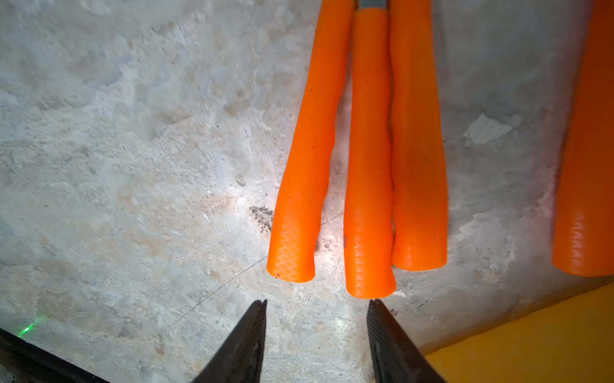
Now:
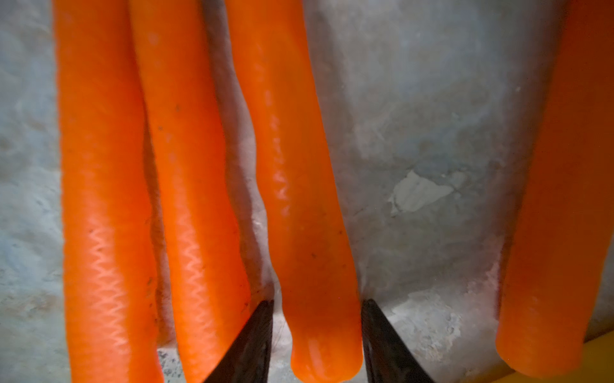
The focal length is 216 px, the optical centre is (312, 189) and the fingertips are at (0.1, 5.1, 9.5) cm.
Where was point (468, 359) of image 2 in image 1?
[522, 285]
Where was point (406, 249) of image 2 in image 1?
[474, 175]
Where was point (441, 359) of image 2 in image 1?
[497, 283]
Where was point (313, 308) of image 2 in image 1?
[421, 200]
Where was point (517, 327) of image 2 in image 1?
[568, 235]
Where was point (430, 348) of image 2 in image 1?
[488, 269]
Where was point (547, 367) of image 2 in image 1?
[592, 268]
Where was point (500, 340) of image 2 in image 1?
[554, 252]
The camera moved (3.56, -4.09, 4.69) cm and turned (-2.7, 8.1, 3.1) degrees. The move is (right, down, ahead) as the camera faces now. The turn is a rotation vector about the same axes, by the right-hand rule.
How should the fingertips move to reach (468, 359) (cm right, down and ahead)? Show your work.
Same point in image 1: (522, 285)
Lens distortion: small
Corrected for the turn = (522, 285) rotated by (2.7, -8.1, -3.1) degrees = (470, 254)
Disparity in y = 254 - 359 = -105 px
Pixels from centre = 254 - 189 = 65 px
Depth = (focal length · move down - pixels from centre · move ahead) / disparity = (216 · (-4.09) - 65 · 4.69) / (-105) = (-883.44 - 304.85) / (-105) = -1188.29 / (-105) = 11.3 cm
Right of the camera ≈ 8.2 cm
Down from the camera ≈ 8.4 cm
From the fingertips = (right, down, depth) - fingertips = (8.2, 8.4, 11.3) - (0.1, 5.1, 9.5) = (8.1, 3.3, 1.8) cm
Between the fingers? no
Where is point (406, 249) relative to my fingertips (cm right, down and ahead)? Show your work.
Same point in image 1: (474, 175)
Lens distortion: small
Corrected for the turn = (474, 175) rotated by (2.7, -8.1, -3.1) degrees = (430, 159)
Disparity in y = 159 - 249 = -90 px
Pixels from centre = 159 - 189 = -30 px
Depth = (focal length · move down - pixels from centre · move ahead) / disparity = (216 · (-4.09) - (-30) · 4.69) / (-90) = (-883.44 - (-140.7)) / (-90) = -742.74 / (-90) = 8.3 cm
Right of the camera = (x - centre x) · depth / focal length = (406 - 312) · 8.3 / 216 = 3.6 cm
Down from the camera = (y - centre y) · depth / focal length = (249 - 189) · 8.3 / 216 = 2.3 cm
From the fingertips = (right, down, depth) - fingertips = (3.6, 2.3, 8.3) - (0.1, 5.1, 9.5) = (3.5, -2.8, -1.2) cm
Between the fingers? no
